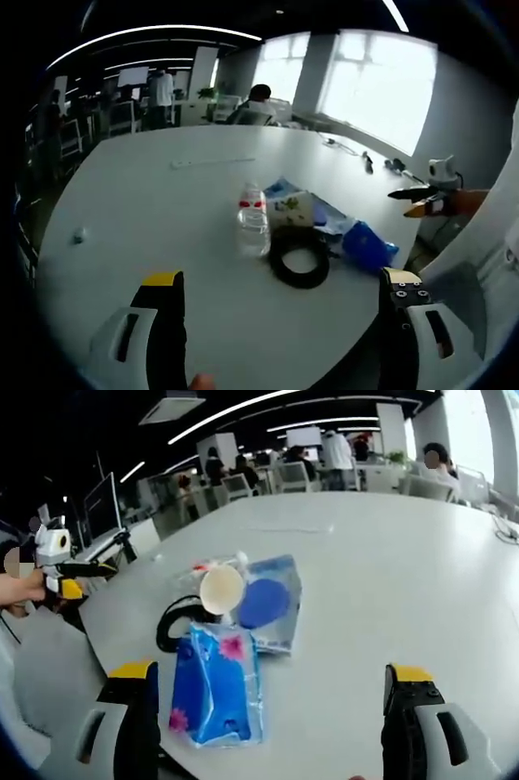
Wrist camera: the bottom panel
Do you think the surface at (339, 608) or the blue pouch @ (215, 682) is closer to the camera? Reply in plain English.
The blue pouch @ (215, 682).

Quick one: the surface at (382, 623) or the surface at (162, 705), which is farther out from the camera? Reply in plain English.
Looks like the surface at (382, 623).

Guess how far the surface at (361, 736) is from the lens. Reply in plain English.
12.9 centimeters.

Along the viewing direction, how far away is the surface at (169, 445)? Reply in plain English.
It's roughly 399.9 centimeters from the lens.

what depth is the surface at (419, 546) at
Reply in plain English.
The camera is 35.6 centimeters from the surface at (419, 546).

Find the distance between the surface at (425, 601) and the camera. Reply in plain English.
Roughly 23.4 centimeters.

